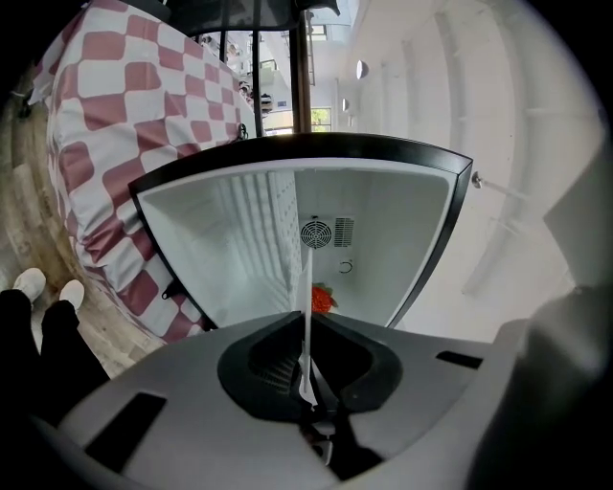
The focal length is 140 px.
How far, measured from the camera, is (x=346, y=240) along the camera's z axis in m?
0.384

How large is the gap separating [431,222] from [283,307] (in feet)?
1.279

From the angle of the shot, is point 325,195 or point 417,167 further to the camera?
point 325,195

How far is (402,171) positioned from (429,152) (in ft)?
0.105

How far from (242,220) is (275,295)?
244 millimetres

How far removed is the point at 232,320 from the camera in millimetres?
352

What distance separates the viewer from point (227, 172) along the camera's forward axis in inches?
4.70

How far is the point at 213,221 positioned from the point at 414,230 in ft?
1.346

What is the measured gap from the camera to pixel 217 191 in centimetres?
32.3

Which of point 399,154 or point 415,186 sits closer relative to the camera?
point 399,154

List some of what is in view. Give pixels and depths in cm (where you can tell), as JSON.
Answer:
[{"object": "strawberry", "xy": [323, 299]}, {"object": "plate", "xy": [307, 316], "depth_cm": 9.7}]

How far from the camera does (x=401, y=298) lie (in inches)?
7.85

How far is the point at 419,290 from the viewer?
18.1 cm

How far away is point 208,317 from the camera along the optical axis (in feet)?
0.987

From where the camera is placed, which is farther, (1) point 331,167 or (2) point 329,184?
(2) point 329,184

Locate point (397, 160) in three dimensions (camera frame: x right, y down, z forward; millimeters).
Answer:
(78, -71, 100)

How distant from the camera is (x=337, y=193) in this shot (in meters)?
0.319

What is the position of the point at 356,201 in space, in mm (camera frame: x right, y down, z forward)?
(119, -100, 324)
